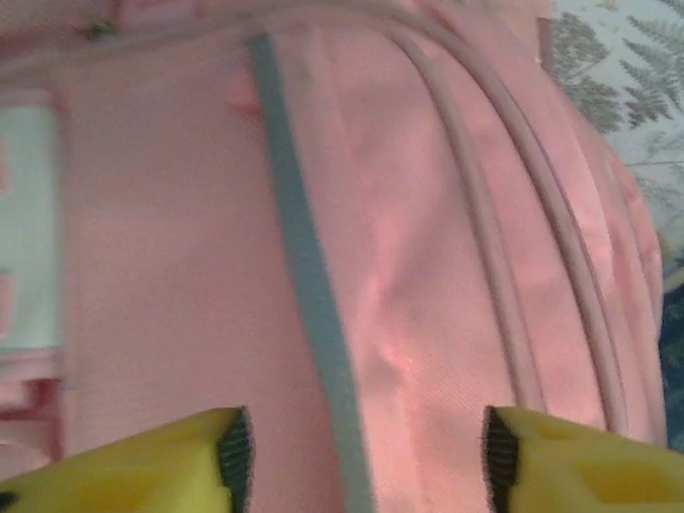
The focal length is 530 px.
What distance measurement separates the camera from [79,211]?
0.206 meters

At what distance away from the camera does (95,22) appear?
0.258 meters

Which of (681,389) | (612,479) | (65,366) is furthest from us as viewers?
(681,389)

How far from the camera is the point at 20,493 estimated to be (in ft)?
0.219

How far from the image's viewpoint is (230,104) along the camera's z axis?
0.217 metres

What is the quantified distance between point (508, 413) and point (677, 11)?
0.457 metres

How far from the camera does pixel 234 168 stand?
213mm

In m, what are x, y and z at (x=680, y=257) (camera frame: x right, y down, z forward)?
(0.257, 0.001, 0.389)

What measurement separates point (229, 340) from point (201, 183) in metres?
0.063

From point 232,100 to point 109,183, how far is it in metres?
0.059

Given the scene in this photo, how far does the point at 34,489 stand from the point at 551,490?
0.064 m

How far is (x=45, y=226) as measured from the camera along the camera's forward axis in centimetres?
20.8

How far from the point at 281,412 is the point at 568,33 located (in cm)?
34.7

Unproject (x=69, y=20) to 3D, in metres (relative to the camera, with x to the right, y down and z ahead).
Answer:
(-0.133, -0.115, 0.255)

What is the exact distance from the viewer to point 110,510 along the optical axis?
7.2cm

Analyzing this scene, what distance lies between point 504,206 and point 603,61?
0.803ft

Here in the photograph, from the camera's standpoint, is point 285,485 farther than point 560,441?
Yes

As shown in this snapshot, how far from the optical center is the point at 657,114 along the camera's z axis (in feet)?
1.293

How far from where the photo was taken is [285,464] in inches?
8.33

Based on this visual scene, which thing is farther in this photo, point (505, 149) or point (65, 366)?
point (505, 149)

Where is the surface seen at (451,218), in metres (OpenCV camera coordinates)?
(0.046, -0.016, 0.219)

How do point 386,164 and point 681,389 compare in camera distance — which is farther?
point 681,389

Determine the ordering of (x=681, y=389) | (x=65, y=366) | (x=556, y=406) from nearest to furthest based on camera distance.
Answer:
(x=65, y=366), (x=556, y=406), (x=681, y=389)
